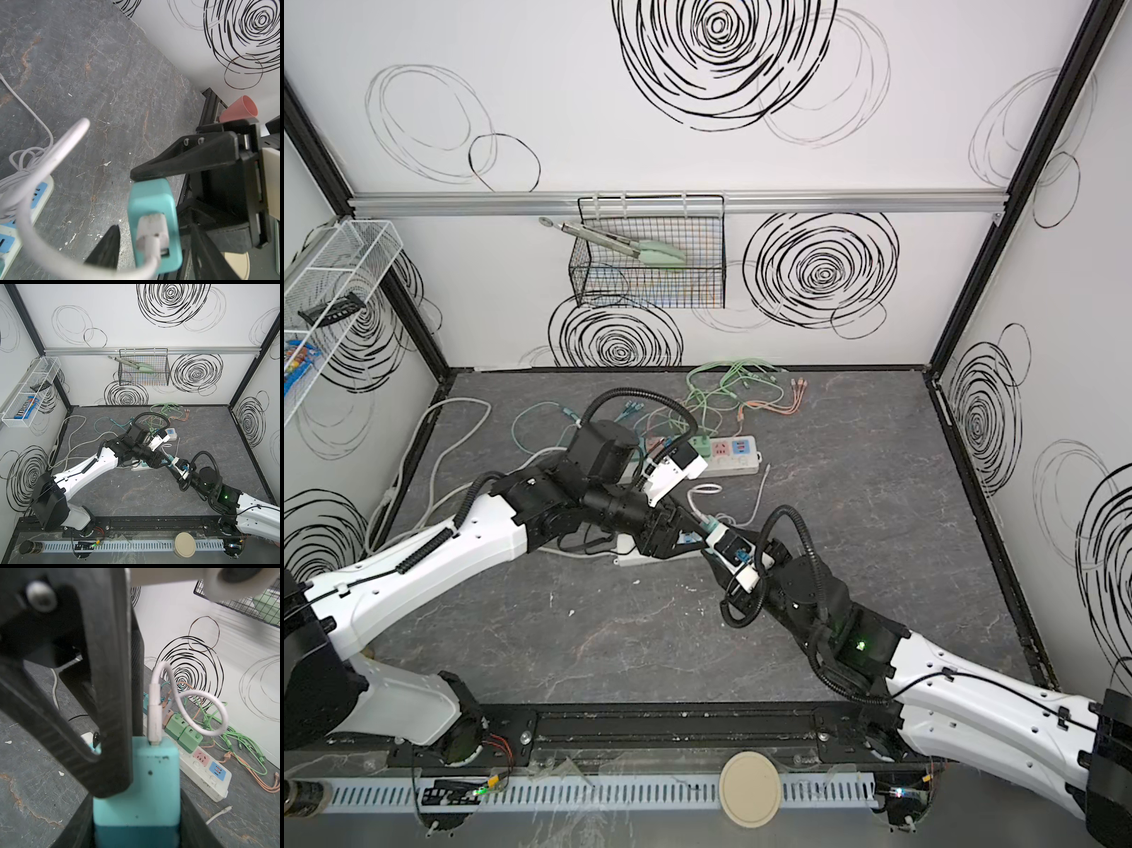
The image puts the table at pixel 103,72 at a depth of 392 mm.
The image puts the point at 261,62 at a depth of 467 mm.
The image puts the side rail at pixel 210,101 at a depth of 574 mm.
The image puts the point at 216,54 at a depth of 514 mm.
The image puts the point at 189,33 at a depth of 509 mm.
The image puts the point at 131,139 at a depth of 366 mm.
